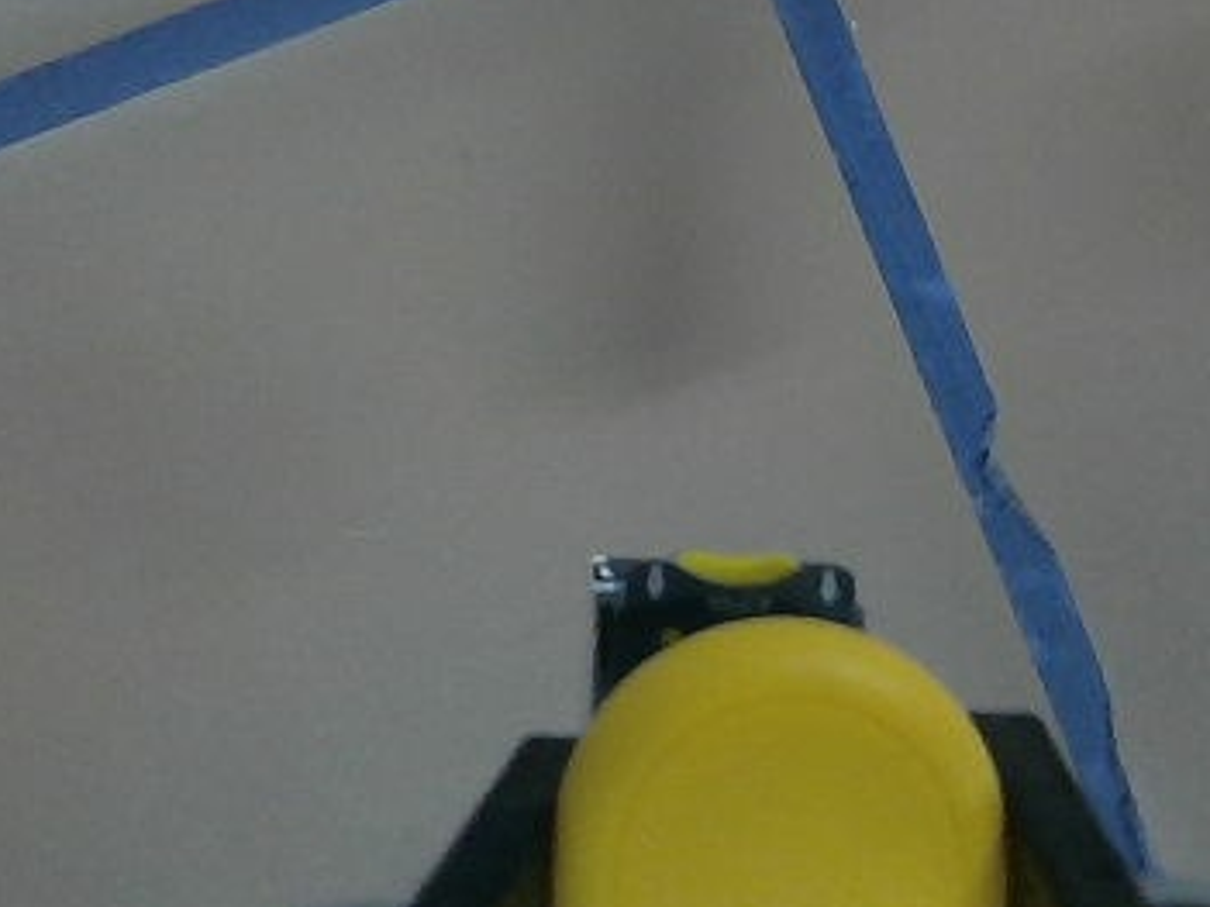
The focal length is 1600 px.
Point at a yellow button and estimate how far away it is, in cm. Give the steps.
Position in the image: (784, 881)
Edge pixels: (556, 843), (1001, 843)
Apparent span = 1001 - 556 = 445 px
Actual span ≈ 3.8 cm
Distance from the camera = focal length × actual span / apparent span = 1600 × 3.8 / 445 = 13.7 cm
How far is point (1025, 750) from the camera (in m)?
0.149
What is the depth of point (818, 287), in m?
0.265
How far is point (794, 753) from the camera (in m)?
0.138
